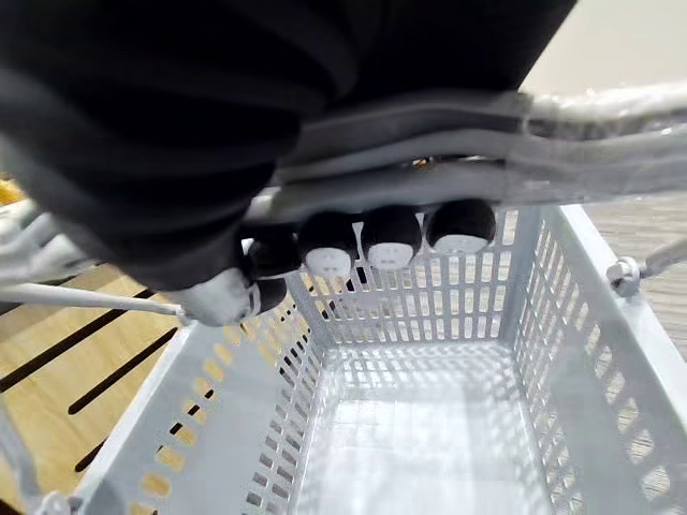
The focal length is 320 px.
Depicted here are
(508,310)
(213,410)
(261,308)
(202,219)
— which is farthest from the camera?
(508,310)

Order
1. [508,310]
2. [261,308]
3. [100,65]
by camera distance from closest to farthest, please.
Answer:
[100,65]
[261,308]
[508,310]

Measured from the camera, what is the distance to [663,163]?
0.224 ft

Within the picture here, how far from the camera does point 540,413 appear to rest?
0.274m

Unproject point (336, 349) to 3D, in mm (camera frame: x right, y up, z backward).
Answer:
(3, -101, -411)

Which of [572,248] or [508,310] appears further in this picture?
[508,310]

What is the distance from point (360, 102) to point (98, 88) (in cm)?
4.6

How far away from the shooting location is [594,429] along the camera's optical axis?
0.161 meters

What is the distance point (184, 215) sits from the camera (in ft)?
0.206

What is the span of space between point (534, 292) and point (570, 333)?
8.8 centimetres

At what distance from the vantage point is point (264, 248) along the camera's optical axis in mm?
97

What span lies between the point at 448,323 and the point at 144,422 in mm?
288

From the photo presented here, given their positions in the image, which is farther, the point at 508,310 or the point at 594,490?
the point at 508,310

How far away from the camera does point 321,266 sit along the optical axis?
9.7 cm

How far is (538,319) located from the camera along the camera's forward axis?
0.851ft

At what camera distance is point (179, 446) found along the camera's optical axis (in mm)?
193

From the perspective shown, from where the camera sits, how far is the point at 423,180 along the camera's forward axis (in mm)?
81

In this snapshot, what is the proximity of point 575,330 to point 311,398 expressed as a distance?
0.265 m

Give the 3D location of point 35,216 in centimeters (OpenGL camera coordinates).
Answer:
(-14.4, 2.6, -15.5)

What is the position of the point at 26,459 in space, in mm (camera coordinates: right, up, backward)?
(-188, -117, -194)

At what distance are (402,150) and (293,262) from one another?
0.044 metres

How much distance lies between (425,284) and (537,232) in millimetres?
110

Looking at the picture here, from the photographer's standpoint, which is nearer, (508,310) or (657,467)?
(657,467)
